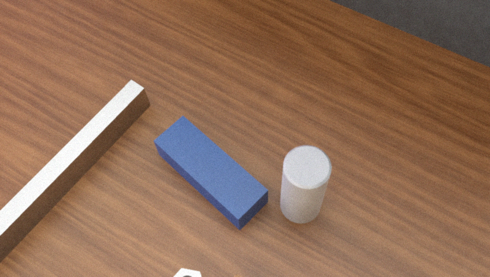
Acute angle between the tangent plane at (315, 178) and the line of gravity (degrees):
90°
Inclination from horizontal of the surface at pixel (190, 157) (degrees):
0°
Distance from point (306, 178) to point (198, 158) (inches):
3 in
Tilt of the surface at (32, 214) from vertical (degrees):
0°
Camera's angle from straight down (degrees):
28°
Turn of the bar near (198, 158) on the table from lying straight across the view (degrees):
44°
